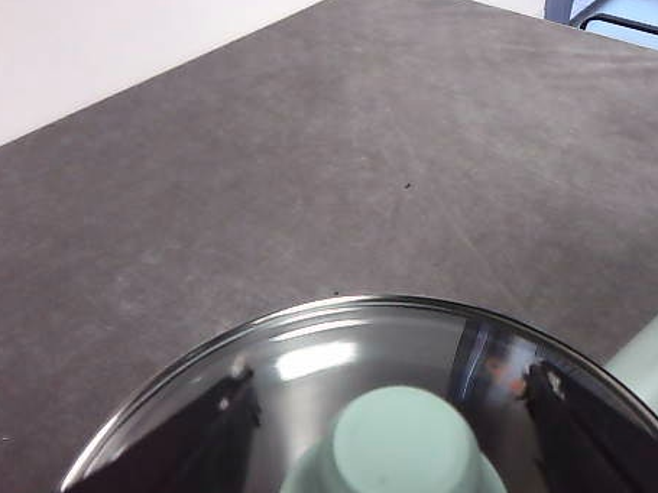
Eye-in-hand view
<question>At what distance from the camera does the knob @ column 398, row 470 appear?</question>
<answer>5 inches</answer>
